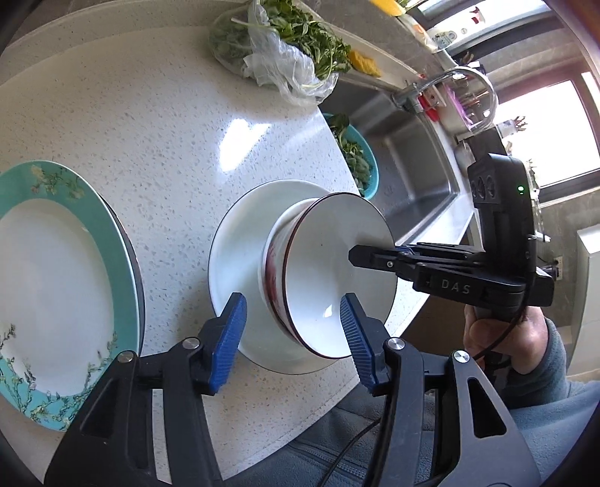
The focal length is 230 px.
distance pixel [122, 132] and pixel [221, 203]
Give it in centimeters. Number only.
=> 14.5
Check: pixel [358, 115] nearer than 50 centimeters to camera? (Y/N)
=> N.
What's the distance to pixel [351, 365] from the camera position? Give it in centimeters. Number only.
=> 29.4
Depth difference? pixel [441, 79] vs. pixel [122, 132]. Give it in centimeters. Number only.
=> 33.8
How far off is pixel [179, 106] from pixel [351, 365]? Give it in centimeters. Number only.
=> 41.3
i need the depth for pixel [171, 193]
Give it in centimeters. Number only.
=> 20.6
